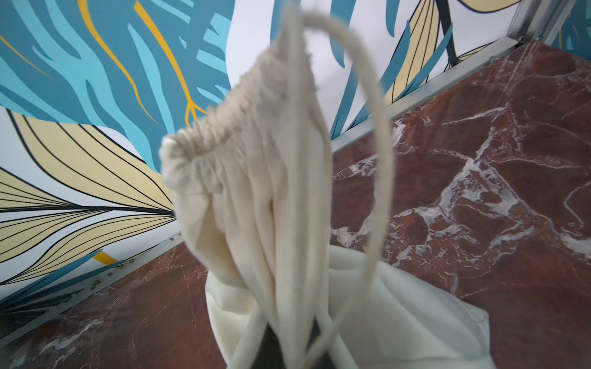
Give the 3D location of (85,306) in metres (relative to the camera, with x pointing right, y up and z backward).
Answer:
(-0.312, -0.178, -0.316)

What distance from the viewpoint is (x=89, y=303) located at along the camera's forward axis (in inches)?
12.46

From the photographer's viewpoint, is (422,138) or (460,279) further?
(422,138)

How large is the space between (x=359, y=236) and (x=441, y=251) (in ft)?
0.232

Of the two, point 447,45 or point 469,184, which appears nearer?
point 469,184

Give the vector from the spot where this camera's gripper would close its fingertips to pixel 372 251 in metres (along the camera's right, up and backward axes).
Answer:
(0.079, -0.012, -0.105)

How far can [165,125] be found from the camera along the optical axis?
0.221m

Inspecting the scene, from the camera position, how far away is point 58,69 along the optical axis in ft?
0.536

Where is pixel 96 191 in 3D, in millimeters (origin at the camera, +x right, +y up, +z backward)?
(-230, -12, -245)

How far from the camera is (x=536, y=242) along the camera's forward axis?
16.7 centimetres

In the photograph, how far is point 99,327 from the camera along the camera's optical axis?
28.7 cm

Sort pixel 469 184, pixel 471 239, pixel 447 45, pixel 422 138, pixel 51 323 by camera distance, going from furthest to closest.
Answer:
1. pixel 51 323
2. pixel 447 45
3. pixel 422 138
4. pixel 469 184
5. pixel 471 239

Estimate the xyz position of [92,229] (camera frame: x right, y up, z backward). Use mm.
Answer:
(-268, -61, -281)

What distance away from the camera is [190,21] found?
17.1cm

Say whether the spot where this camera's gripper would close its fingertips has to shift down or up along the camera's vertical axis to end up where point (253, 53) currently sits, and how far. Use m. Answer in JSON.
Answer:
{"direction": "up", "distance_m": 0.167}

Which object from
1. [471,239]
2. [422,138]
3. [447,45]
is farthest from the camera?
[447,45]

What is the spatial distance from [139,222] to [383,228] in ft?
1.068

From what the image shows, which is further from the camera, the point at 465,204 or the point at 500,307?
the point at 465,204

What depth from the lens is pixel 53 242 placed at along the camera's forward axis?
273 millimetres

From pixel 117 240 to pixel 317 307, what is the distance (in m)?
0.359

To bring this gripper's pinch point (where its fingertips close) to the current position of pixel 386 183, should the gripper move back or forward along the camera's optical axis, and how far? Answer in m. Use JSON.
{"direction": "forward", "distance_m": 0.132}

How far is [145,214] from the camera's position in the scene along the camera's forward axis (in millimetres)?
294

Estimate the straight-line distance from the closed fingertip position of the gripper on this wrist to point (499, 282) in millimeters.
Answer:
181

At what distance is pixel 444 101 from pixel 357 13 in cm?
14.7

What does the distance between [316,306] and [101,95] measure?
236 mm

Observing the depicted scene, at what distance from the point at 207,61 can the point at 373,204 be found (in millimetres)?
215

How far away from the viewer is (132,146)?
22.3 cm
